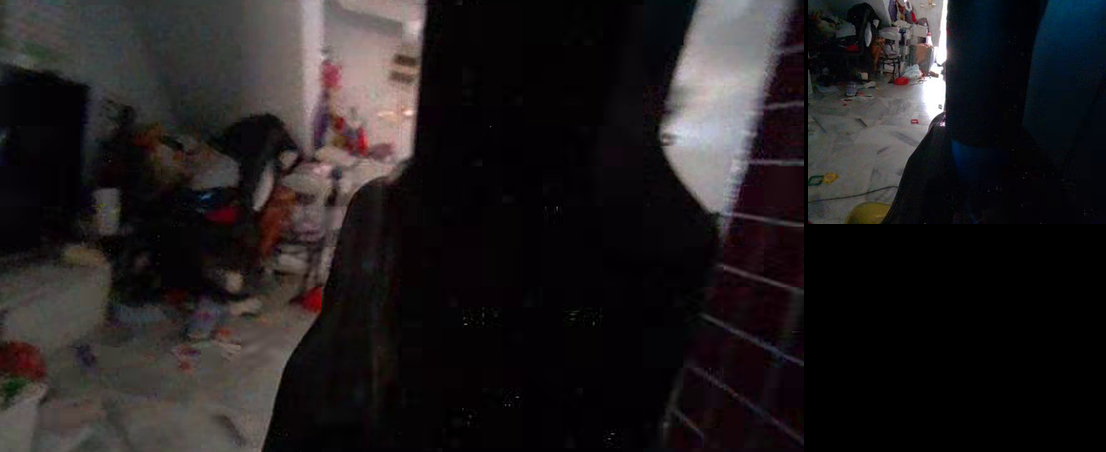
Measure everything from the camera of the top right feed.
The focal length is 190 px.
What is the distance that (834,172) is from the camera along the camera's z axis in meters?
1.092

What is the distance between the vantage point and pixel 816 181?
102.0 cm

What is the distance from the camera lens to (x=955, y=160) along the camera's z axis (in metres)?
0.063

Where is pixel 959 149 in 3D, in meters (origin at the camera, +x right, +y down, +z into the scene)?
(0.001, 0.013, 0.062)

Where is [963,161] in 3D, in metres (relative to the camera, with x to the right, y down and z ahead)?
(0.002, 0.017, 0.062)

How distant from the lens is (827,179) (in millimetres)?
1045

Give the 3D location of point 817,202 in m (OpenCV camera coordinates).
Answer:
(-0.678, 0.441, 0.914)

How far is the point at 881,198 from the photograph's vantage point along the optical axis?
0.973m

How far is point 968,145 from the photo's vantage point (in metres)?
0.060

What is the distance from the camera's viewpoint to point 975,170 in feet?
0.203

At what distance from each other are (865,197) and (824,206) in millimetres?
174

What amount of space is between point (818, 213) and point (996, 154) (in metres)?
1.132

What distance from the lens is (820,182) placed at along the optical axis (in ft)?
3.335

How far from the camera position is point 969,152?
60 millimetres
